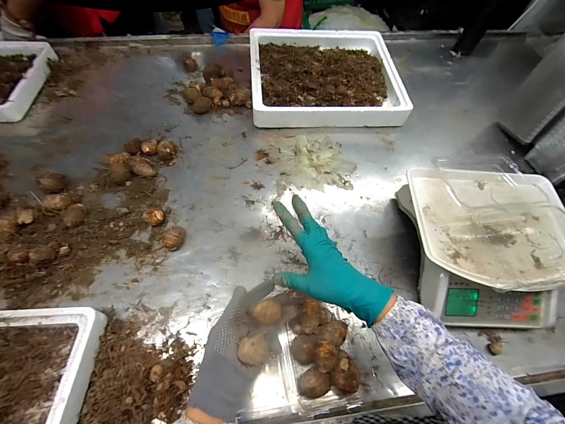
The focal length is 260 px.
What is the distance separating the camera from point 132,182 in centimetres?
63.2

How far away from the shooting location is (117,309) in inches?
19.41

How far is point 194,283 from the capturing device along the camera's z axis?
1.732ft

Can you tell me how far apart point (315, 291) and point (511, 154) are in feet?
2.54

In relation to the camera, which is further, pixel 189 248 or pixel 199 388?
pixel 189 248

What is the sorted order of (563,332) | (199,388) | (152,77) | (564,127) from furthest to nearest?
(152,77), (564,127), (563,332), (199,388)

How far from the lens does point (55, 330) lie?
0.45 meters

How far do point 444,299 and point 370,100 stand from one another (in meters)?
0.57

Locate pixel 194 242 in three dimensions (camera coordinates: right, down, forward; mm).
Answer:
(-191, 68, 570)

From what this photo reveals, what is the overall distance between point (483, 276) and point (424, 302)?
111 millimetres

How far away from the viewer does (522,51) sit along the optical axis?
891mm

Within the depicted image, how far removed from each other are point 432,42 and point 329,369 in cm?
120.2

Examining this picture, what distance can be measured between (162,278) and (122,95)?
587 millimetres

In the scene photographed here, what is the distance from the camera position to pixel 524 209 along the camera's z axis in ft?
1.63

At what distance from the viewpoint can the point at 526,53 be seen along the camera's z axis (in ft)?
2.84

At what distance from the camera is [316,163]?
2.258 ft

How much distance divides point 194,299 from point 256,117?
481 millimetres

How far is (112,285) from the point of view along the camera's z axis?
1.704ft

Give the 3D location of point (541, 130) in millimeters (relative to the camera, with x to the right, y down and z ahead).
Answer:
(673, -210, 676)

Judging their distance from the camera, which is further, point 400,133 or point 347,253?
point 400,133

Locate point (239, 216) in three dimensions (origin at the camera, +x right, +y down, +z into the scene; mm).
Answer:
(-99, 11, 601)

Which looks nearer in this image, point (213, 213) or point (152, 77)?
point (213, 213)

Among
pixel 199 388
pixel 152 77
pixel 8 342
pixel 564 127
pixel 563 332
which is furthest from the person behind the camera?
pixel 152 77
